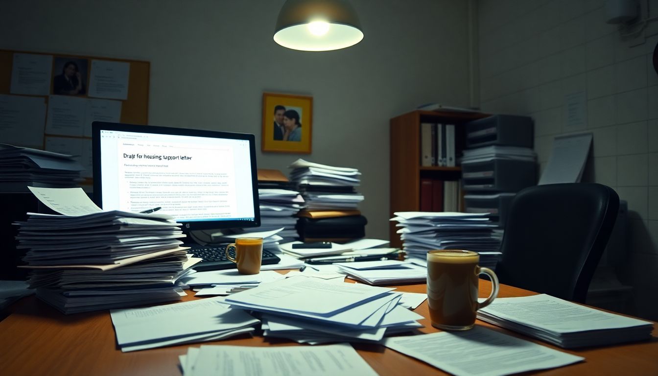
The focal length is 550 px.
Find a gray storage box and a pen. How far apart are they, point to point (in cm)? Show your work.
Gray storage box: at (498, 175), depth ≈ 232.6 cm
Pen: at (347, 259), depth ≈ 143.6 cm
Offset in the image plane ≈ 70.6 cm
Depth offset = 232.6 - 143.6 = 89.0 cm
Total distance = sqrt(offset in the image plane^2 + depth offset^2) = sqrt(70.6^2 + 89.0^2) = 113.6 cm
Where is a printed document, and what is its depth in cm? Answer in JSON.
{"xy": [308, 295], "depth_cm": 93.3}
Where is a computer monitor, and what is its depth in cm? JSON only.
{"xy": [177, 174], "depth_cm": 144.6}
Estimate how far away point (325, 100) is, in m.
2.54
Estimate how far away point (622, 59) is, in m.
2.05
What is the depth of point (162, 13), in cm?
232.8
